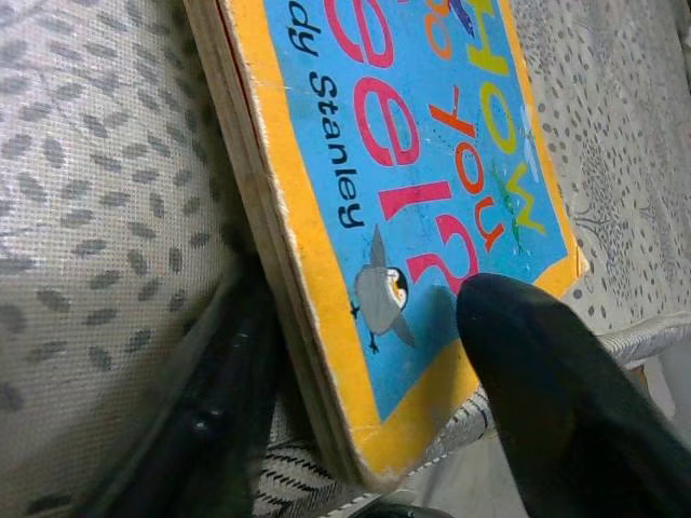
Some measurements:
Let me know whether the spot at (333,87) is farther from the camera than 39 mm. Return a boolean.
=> true
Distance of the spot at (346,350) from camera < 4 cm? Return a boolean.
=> false
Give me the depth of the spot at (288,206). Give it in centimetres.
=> Approximately 7.9 cm.
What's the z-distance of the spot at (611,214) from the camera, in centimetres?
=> 24.8 cm, roughly.
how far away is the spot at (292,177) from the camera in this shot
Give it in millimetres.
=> It's about 81 mm away.
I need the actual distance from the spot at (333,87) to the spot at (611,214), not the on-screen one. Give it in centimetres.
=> Roughly 21.7 cm in a straight line.
